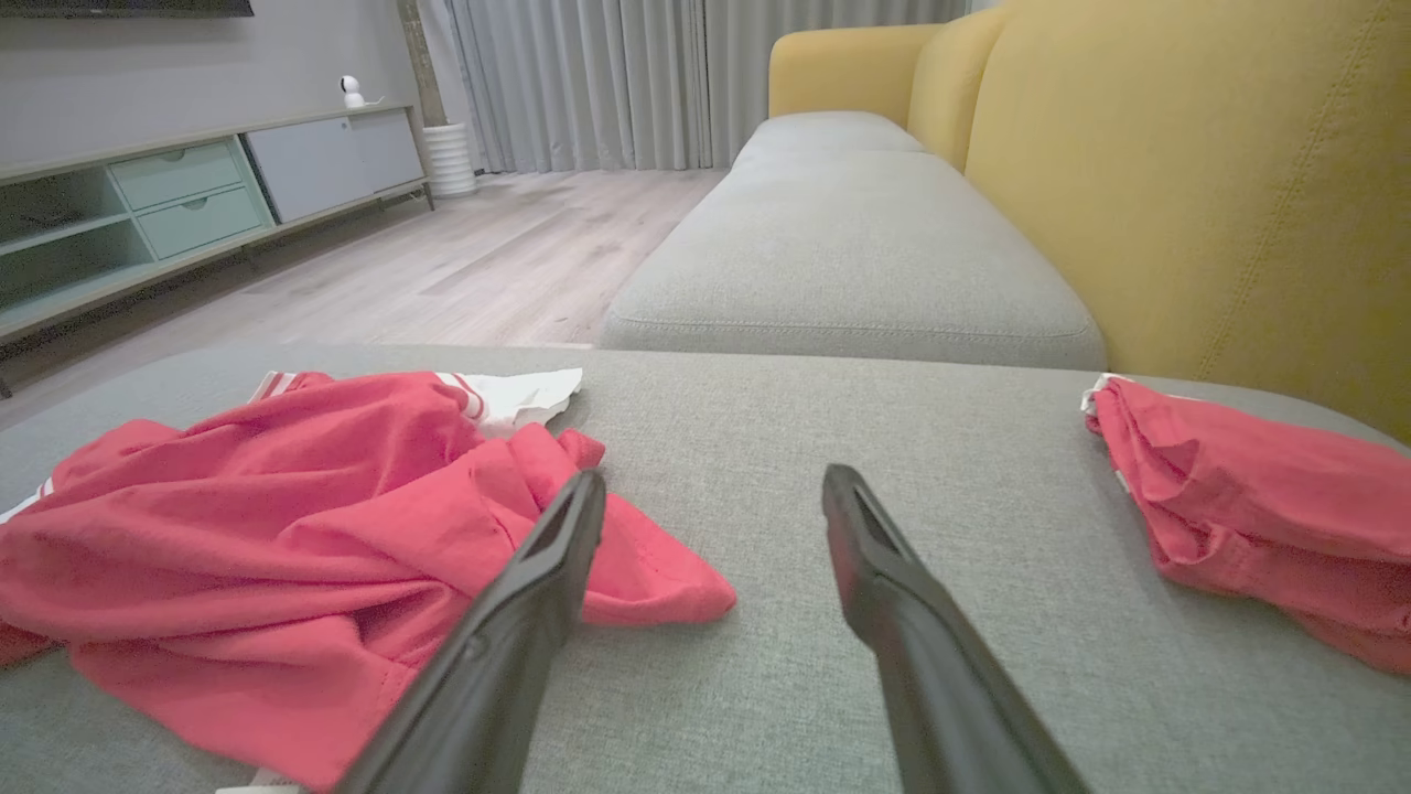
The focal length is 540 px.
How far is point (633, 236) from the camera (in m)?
2.150
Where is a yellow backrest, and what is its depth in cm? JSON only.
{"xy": [1187, 156], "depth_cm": 47.9}
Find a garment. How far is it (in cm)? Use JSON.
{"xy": [251, 558], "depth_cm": 19.9}
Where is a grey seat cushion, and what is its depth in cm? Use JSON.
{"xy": [1193, 698], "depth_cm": 17.9}
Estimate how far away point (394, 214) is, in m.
2.795
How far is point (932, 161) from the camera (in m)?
1.187
